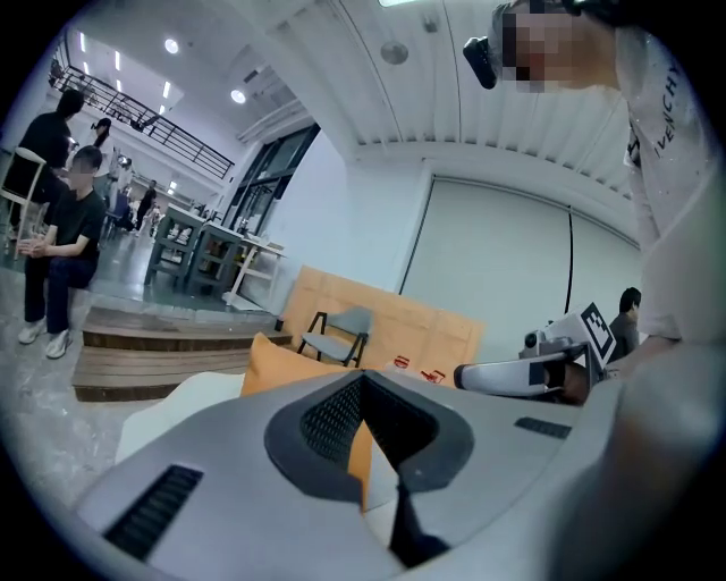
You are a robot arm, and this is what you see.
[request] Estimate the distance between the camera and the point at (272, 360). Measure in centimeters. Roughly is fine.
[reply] 35 centimetres.
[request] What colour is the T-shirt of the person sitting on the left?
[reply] Black or very dark
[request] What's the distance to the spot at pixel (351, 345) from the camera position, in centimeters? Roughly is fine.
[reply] 156 centimetres.
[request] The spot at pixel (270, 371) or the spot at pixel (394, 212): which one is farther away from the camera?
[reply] The spot at pixel (394, 212).
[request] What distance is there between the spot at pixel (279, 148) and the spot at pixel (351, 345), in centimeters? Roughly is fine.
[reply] 610 centimetres.
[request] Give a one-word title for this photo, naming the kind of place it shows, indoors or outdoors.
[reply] Indoors
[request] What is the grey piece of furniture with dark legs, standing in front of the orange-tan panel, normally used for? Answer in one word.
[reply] Sitting
